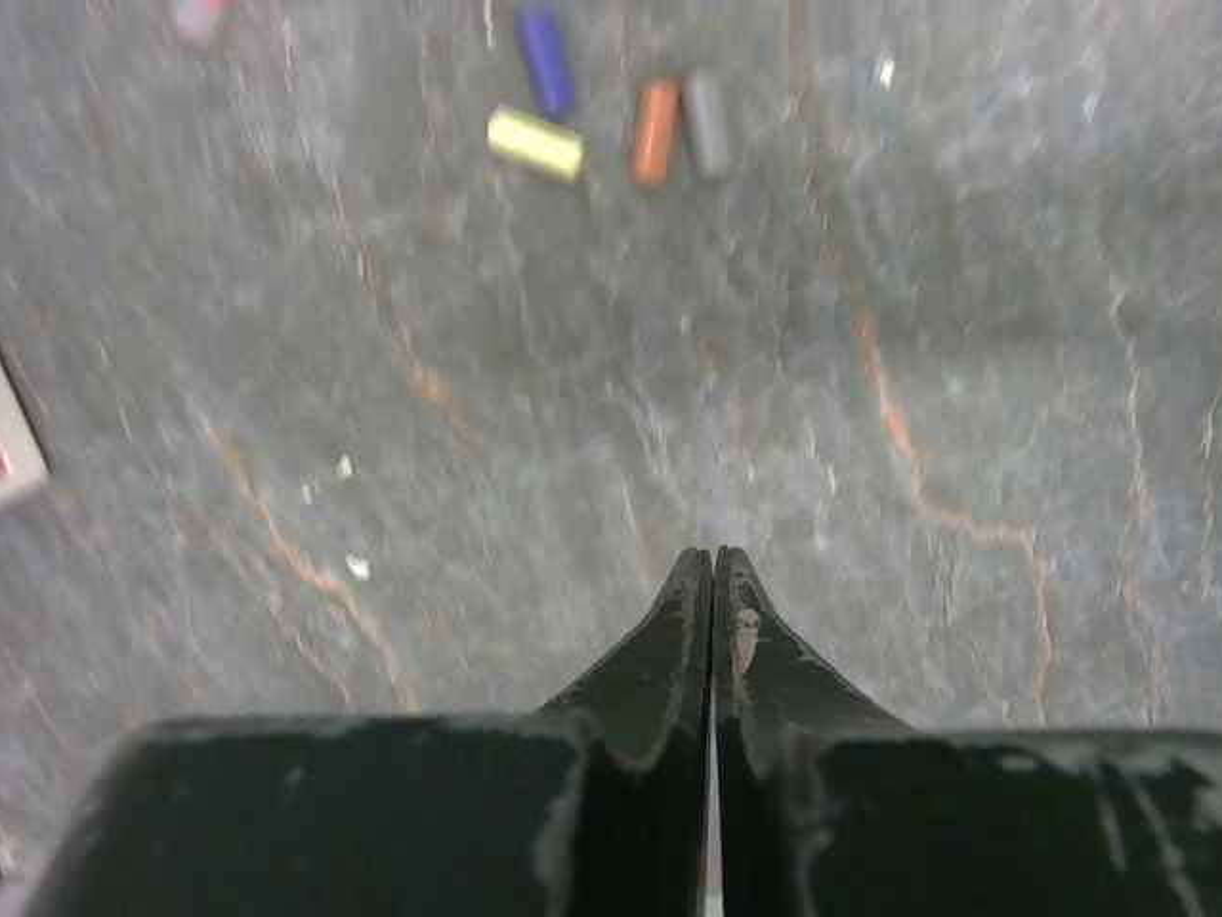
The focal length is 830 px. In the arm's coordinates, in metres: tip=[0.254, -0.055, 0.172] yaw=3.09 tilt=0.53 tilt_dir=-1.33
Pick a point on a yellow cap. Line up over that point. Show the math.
Yellow cap: pixel (529, 142)
Where the gripper would land: (792, 348)
Error right in the picture ≈ -0.089 m
Error up in the picture ≈ 0.072 m
Picture right, in the arm's axes = (cos(yaw), sin(yaw)) = (cos(3.09), sin(3.09)) = (-0.999, 0.052)
Picture up, in the arm's axes = (-sin(yaw), cos(yaw)) = (-0.052, -0.999)
Move = error right · picture right + error up · picture up = -0.089 · (-0.999, 0.052) + 0.072 · (-0.052, -0.999) = (0.085, -0.077) m
Target = tip + move = (0.254, -0.055) + (0.085, -0.077) = (0.339, -0.132) m
Distance to move = √(0.085² + (-0.077)²) = 0.115 m
Lined up before the move (within 0.02 m)? 0.115 ≥ 0.02, so no
